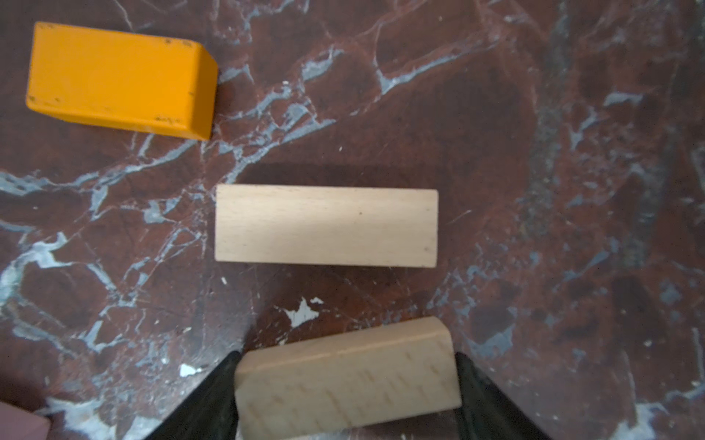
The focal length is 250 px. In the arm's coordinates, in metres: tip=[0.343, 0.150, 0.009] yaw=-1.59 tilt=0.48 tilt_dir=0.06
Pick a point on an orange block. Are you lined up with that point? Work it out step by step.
Orange block: at (106, 78)
Going straight down, the gripper lands at: (341, 363)
Offset right in the picture ~ -0.080 m
Offset up in the picture ~ 0.096 m
Picture right, in the arm's axes = (cos(yaw), sin(yaw)) = (cos(-1.59), sin(-1.59)) = (-0.019, -1.000)
Picture up, in the arm's axes = (-sin(yaw), cos(yaw)) = (1.000, -0.019)
Move = offset right * picture right + offset up * picture up = -0.080 * (-0.019, -1.000) + 0.096 * (1.000, -0.019) = (0.098, 0.078) m
Target = tip + move = (0.343, 0.150) + (0.098, 0.078) = (0.441, 0.228) m
Length of the move = sqrt(0.098**2 + 0.078**2) = 0.125 m
Lined up (within 0.02 m)? 0.125 >= 0.02, so no
